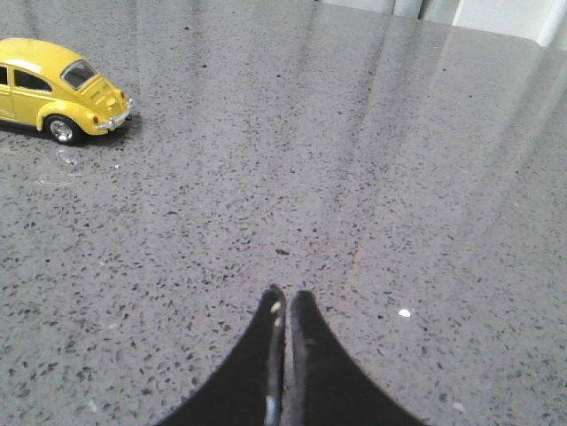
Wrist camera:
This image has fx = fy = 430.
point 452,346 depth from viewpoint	18.3 cm
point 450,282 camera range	21.5 cm
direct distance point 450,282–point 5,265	19.9 cm
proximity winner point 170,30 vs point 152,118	point 152,118
